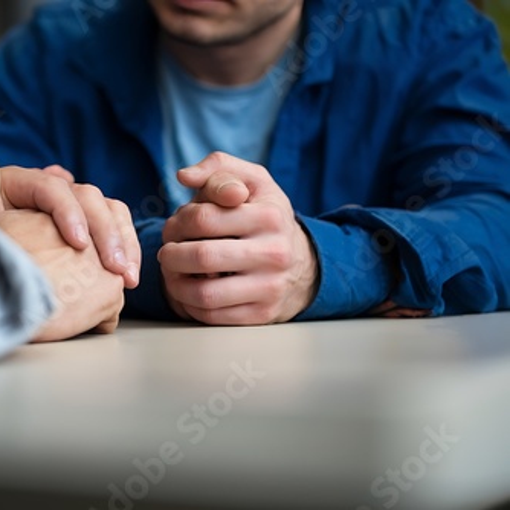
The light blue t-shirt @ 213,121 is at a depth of 1.8 metres.
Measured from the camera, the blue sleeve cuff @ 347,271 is 1.3 metres away.
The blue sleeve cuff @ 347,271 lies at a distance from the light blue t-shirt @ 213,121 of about 0.5 metres.
